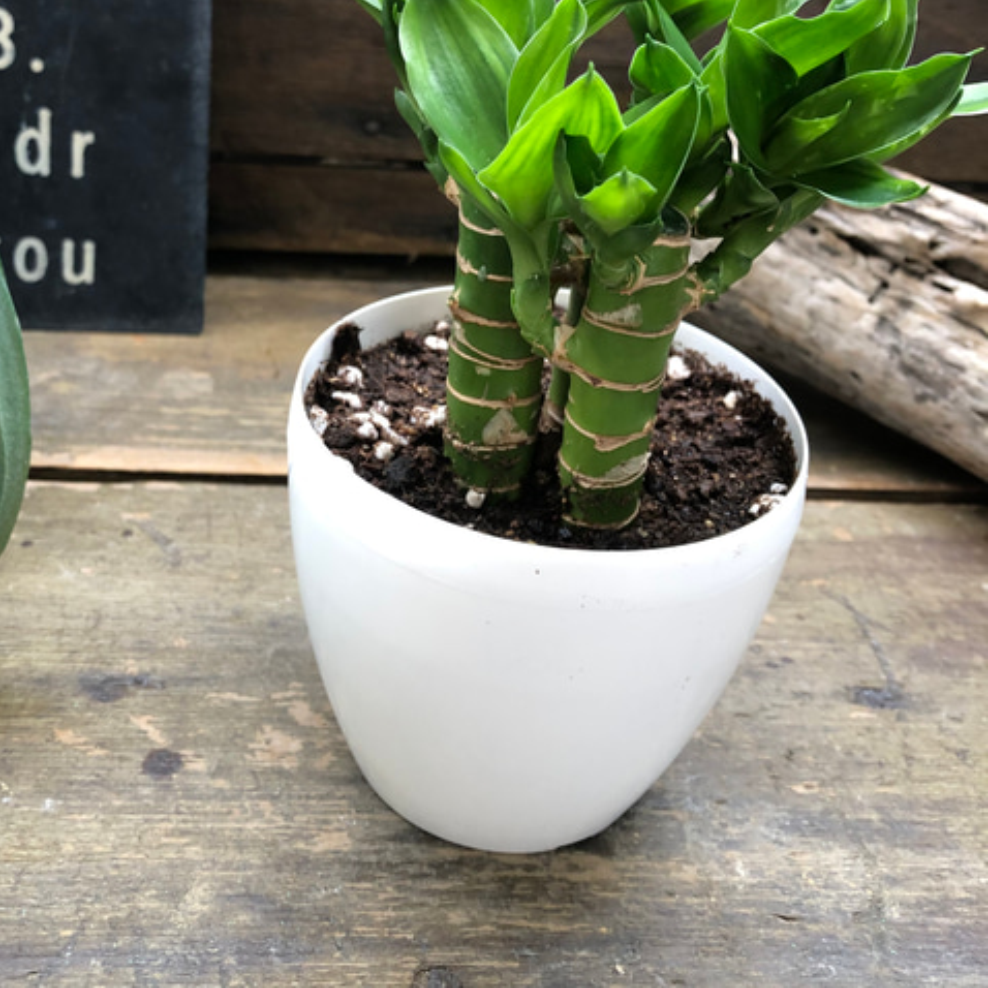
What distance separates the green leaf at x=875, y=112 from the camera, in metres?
0.41 metres

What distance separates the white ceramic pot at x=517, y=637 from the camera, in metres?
0.45 metres

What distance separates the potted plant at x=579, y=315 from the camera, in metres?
0.47 metres

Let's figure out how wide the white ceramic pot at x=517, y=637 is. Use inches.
5 inches

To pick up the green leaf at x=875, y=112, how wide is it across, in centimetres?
2 centimetres

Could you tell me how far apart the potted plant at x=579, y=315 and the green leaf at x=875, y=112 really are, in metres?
0.09 metres

